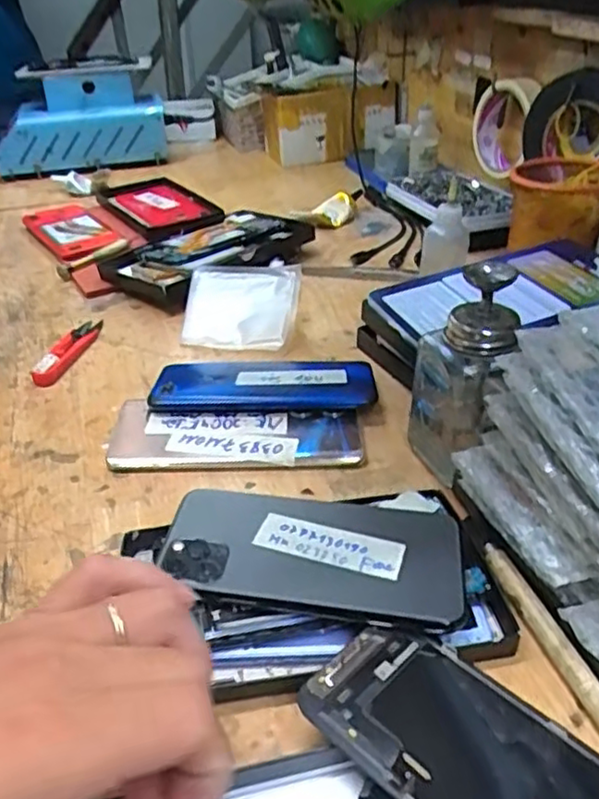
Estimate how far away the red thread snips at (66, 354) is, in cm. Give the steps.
Edge pixels: (101, 319), (37, 386)
Actual size across the line of sight: about 7.7 cm
Apparent size = sqrt((101 - 37)^2 + (386 - 319)^2) = 93 px
Focal length: about 680 px
Distance from the camera = focal length * actual size / apparent size = 680 * 7.7 / 93 = 56.3 cm
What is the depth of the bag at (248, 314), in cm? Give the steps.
Edge pixels: (185, 308), (297, 308)
Actual size across the line of sight: about 9.5 cm
Apparent size = 297 - 185 = 112 px
Distance from the camera = focal length * actual size / apparent size = 680 * 9.5 / 112 = 57.7 cm
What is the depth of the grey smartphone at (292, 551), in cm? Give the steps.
Edge pixels: (164, 543), (463, 576)
Actual size across the line of sight: about 14.5 cm
Apparent size = sqrt((463 - 164)^2 + (576 - 543)^2) = 301 px
Distance from the camera = focal length * actual size / apparent size = 680 * 14.5 / 301 = 32.8 cm
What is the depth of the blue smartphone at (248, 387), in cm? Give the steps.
Edge pixels: (153, 387), (376, 387)
Actual size across the line of sight: about 16.0 cm
Apparent size = 376 - 153 = 223 px
Distance from the camera = focal length * actual size / apparent size = 680 * 16.0 / 223 = 48.8 cm
